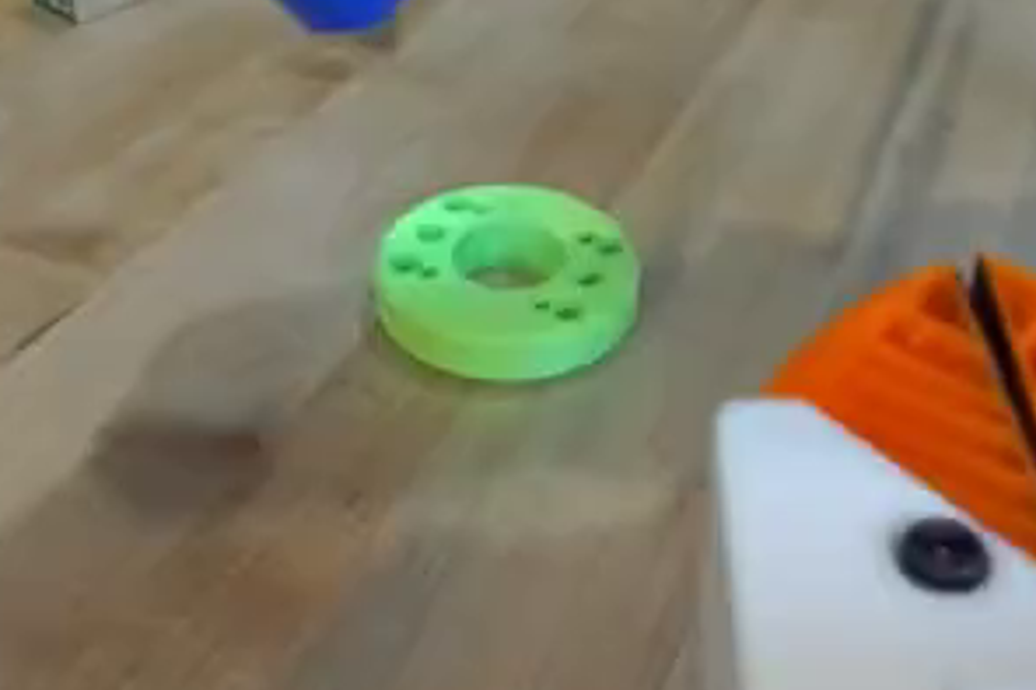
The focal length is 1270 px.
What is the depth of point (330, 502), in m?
0.360
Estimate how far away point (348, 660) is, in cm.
32.0
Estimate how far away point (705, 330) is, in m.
0.437
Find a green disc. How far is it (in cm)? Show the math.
Location: (509, 271)
Edge pixels: (376, 283), (638, 283)
Span in the image = 638 - 376 = 262 px
True span ~ 8.6 cm
Distance from the camera = focal length * true span / span in the image = 1270 * 8.6 / 262 = 41.7 cm
